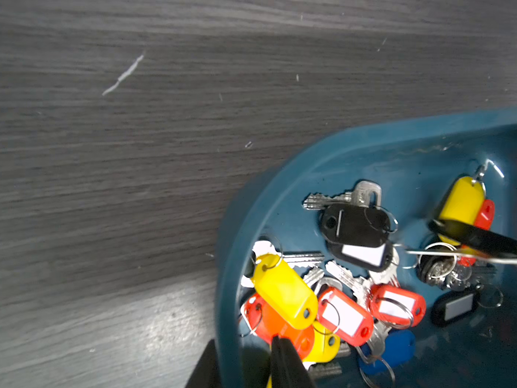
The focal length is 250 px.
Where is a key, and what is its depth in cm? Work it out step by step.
Location: (344, 307)
Opposite edges: (332, 331), (355, 302)
Span in the image = √((355 - 332)² + (331 - 302)²) = 37 px
True span ≈ 1.9 cm
Distance = focal length · true span / span in the image = 250 · 1.9 / 37 = 12.8 cm
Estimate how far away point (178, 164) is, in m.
0.116
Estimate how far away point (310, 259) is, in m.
0.132
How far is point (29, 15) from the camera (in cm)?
9.2
